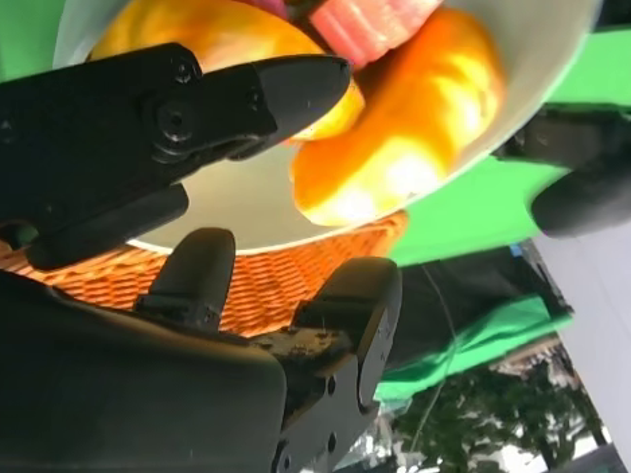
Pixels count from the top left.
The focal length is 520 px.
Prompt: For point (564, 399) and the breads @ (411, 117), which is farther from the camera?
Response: point (564, 399)

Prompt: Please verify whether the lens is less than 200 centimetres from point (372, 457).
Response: yes

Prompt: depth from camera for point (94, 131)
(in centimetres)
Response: ~7.4 centimetres

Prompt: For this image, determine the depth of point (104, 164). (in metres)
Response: ~0.075 metres

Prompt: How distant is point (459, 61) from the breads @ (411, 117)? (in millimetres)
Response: ~30 millimetres

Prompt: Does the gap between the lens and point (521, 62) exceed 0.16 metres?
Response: yes

